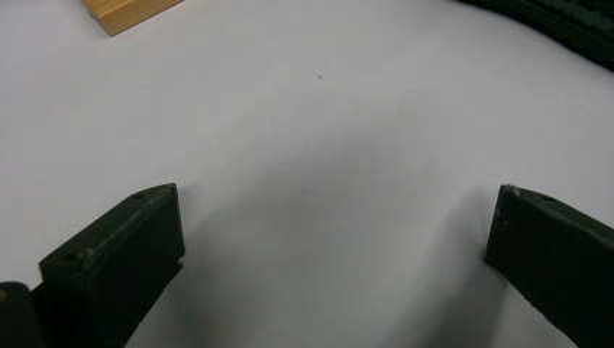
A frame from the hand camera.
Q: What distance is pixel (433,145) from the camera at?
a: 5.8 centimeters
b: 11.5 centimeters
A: b
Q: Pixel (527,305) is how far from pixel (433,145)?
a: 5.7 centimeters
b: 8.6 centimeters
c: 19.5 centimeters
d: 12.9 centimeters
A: a
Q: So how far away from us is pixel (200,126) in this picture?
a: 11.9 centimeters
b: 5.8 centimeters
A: a
